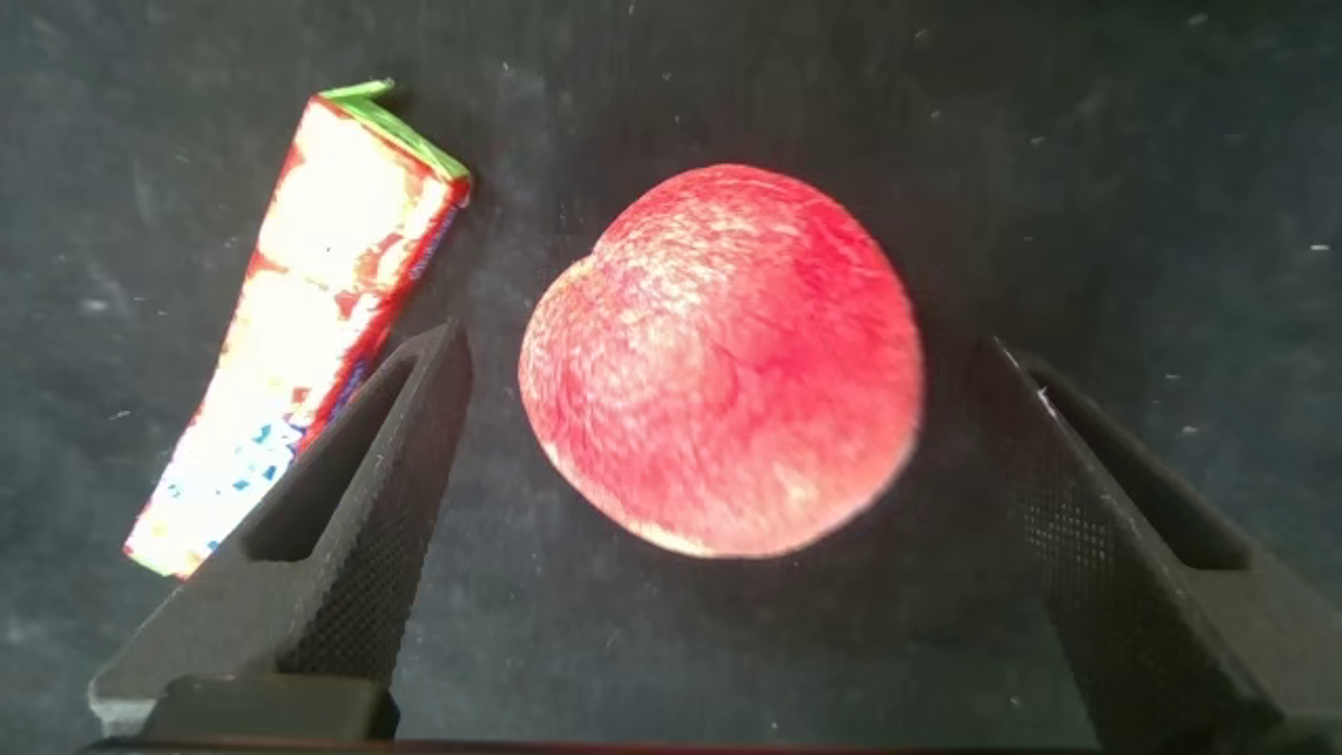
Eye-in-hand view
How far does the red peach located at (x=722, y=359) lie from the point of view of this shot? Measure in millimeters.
91 mm

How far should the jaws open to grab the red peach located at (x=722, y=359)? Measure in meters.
0.061 m

